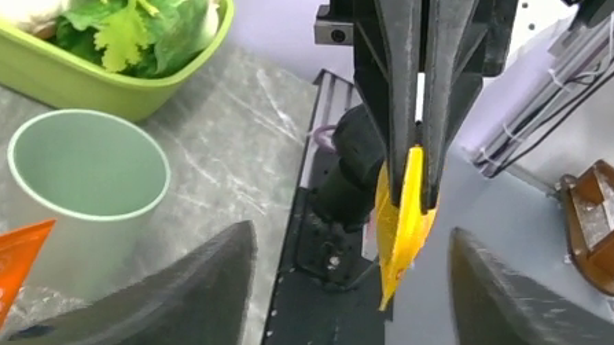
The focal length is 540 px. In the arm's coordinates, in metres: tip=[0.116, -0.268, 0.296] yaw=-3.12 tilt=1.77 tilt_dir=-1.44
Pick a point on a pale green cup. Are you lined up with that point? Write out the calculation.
Pale green cup: pixel (88, 171)
Where the gripper would land if lowered vertically: below the image
Error right in the image ≈ -0.107 m
Error up in the image ≈ 0.179 m
Image right, in the arm's axes = (cos(yaw), sin(yaw)) = (cos(-3.12), sin(-3.12)) = (-1.000, -0.022)
Image up, in the arm's axes = (-sin(yaw), cos(yaw)) = (0.022, -1.000)
Move = error right * image right + error up * image up = -0.107 * (-1.000, -0.022) + 0.179 * (0.022, -1.000) = (0.111, -0.177) m
New position = tip + move = (0.116, -0.268) + (0.111, -0.177) = (0.227, -0.445) m
Length of the move = sqrt(0.111^2 + (-0.177)^2) = 0.209 m
Lined up (within 0.02 m)? 0.209 >= 0.02, so no
